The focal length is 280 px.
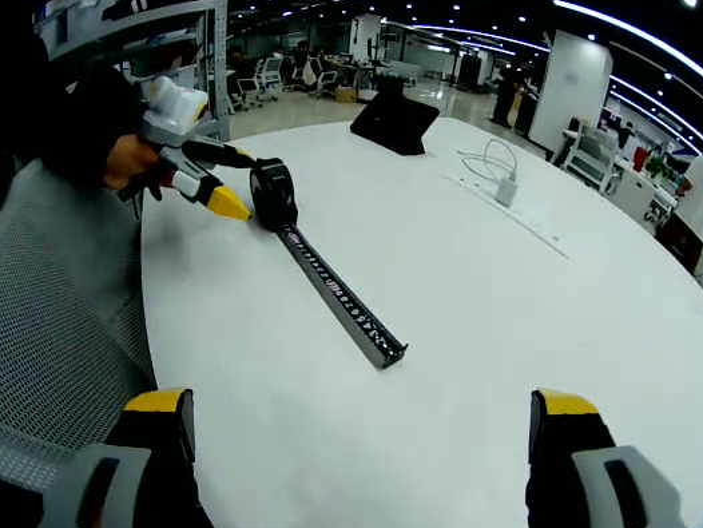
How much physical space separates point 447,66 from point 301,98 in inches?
141.84

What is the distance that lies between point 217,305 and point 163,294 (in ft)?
0.250

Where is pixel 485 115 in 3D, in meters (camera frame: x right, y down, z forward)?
(2.781, -3.072, 4.834)

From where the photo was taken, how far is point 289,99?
4438 millimetres

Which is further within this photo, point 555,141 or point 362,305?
point 555,141

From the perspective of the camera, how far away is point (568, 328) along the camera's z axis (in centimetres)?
27.9

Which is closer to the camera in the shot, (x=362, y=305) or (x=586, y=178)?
(x=362, y=305)

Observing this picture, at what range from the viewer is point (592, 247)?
0.427 m

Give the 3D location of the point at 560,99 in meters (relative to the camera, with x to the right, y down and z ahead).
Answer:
(3.993, -3.135, 3.625)

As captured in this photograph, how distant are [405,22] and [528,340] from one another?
7.258 meters

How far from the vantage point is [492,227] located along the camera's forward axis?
0.429m

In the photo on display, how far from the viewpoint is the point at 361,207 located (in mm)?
436

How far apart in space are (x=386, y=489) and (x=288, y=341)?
0.522ft

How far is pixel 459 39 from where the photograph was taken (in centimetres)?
488.3

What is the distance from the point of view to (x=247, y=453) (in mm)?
173

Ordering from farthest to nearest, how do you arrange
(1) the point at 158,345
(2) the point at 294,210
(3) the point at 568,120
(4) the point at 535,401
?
(3) the point at 568,120 > (2) the point at 294,210 > (1) the point at 158,345 > (4) the point at 535,401

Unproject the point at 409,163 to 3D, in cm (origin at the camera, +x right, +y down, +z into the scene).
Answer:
(12.8, -22.1, 59.2)

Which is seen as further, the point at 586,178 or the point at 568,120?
the point at 568,120

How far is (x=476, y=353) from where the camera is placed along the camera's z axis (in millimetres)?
256

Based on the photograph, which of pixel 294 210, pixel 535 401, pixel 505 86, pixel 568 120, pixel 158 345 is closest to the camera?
pixel 535 401

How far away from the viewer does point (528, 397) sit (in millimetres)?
216

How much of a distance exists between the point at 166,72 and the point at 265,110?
3.408 m

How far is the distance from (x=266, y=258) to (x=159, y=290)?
14.1 centimetres
